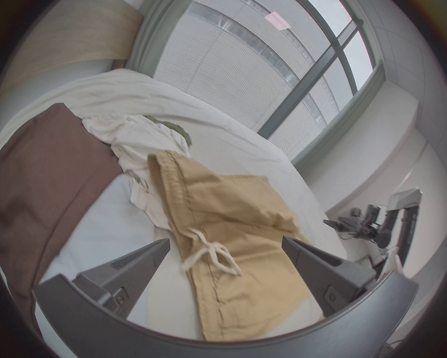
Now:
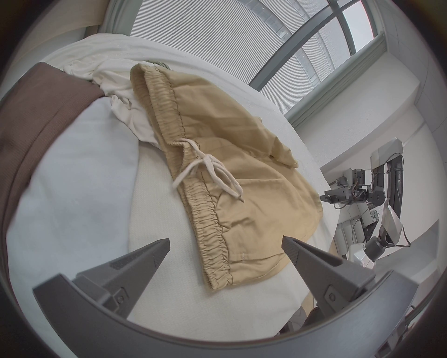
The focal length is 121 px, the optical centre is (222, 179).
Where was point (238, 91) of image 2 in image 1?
[247, 146]
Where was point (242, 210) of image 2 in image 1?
[239, 285]
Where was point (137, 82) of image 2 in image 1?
[153, 171]
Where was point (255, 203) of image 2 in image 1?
[253, 276]
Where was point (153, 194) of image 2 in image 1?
[166, 274]
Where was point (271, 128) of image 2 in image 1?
[277, 184]
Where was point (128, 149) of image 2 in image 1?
[146, 234]
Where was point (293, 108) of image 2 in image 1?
[300, 154]
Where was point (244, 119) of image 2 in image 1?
[248, 209]
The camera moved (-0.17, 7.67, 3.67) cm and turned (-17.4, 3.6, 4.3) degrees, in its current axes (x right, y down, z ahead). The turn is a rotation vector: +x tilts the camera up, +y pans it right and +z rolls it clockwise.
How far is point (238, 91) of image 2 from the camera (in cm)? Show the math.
In image 1: (247, 146)
Lens distortion: too large to triangulate
Depth by eye ≈ 55.8 cm
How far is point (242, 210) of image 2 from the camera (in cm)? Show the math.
In image 1: (239, 285)
Lens distortion: too large to triangulate
Depth by eye ≈ 17.9 cm
